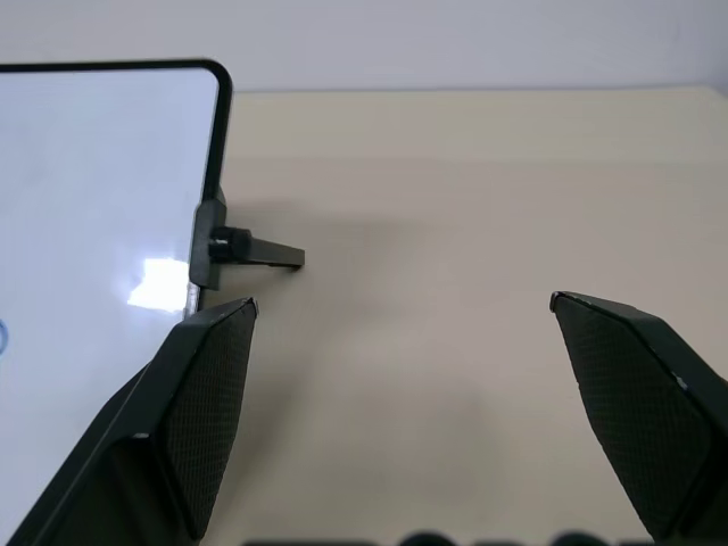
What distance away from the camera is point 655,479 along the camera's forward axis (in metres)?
0.068

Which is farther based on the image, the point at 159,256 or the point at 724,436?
the point at 159,256

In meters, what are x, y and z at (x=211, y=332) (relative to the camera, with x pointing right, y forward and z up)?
(-0.024, 0.075, -0.010)

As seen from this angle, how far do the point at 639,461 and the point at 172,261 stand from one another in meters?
0.152

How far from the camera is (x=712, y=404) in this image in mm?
60

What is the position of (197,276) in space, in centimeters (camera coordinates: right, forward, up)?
(-5.7, 16.0, -0.2)

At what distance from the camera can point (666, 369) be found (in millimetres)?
65

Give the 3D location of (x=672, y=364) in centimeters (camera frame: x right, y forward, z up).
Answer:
(4.7, 6.6, -1.4)

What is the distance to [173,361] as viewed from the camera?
0.225 feet

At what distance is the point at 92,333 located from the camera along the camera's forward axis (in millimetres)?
164

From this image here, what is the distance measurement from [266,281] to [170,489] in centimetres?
20.0

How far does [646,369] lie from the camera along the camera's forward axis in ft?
0.228

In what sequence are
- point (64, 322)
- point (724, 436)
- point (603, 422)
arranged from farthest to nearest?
point (64, 322) > point (603, 422) > point (724, 436)

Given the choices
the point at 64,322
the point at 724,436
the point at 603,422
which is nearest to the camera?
the point at 724,436

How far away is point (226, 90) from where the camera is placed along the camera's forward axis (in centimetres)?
17.4

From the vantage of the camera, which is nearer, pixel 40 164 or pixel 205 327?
pixel 205 327

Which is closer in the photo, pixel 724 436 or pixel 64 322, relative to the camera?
pixel 724 436

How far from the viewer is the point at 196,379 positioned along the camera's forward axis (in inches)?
2.67

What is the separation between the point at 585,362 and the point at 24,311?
18.8 cm

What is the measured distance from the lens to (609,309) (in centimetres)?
8.2

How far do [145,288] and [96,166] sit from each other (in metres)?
0.054

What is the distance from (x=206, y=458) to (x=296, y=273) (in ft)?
0.637

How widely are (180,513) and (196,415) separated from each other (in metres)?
0.014
